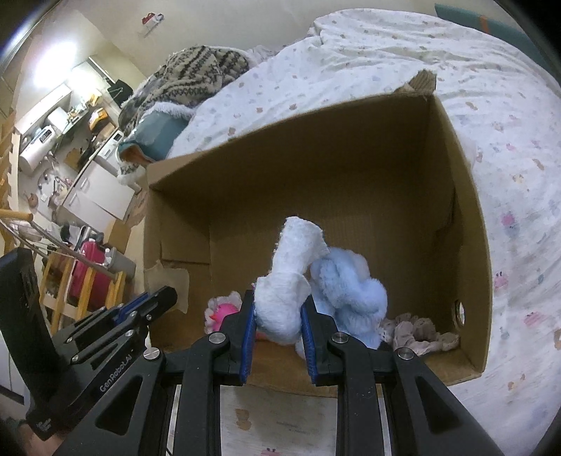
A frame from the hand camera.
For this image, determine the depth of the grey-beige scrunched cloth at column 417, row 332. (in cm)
~13.5 cm

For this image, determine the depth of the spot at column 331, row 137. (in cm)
~15.4 cm

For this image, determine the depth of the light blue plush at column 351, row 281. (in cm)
~13.5 cm

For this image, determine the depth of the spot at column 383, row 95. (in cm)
~10.5 cm

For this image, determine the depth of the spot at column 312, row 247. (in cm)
~12.6 cm

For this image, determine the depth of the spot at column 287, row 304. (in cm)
~10.4 cm

